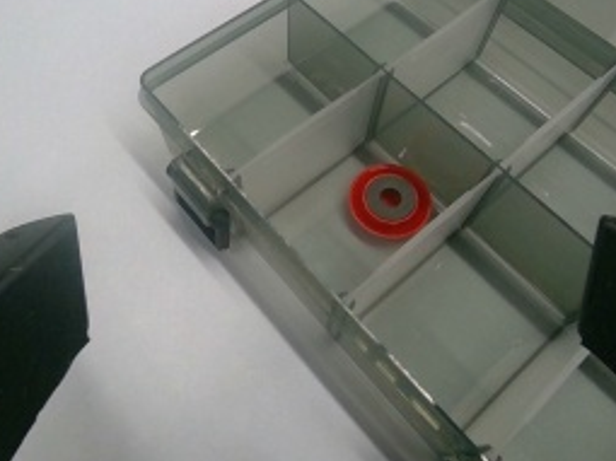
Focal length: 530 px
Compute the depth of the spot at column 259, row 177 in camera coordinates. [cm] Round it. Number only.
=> 16
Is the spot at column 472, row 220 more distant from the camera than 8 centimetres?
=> Yes.
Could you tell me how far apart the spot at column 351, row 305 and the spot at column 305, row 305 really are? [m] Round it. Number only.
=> 0.03
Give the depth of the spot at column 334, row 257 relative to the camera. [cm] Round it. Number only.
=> 19
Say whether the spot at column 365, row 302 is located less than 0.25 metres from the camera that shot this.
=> Yes.
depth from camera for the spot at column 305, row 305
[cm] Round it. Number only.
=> 17
